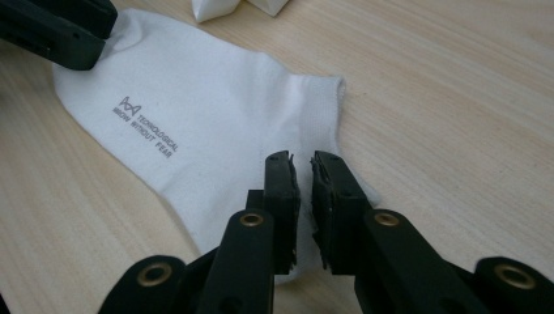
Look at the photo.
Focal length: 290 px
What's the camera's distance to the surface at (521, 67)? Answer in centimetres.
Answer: 13.1 cm.
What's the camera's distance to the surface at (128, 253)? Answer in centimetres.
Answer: 11.2 cm.
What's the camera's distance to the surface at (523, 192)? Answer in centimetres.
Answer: 10.7 cm.
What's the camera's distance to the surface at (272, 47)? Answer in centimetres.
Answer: 15.1 cm.
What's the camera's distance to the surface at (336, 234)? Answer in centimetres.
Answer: 7.2 cm.
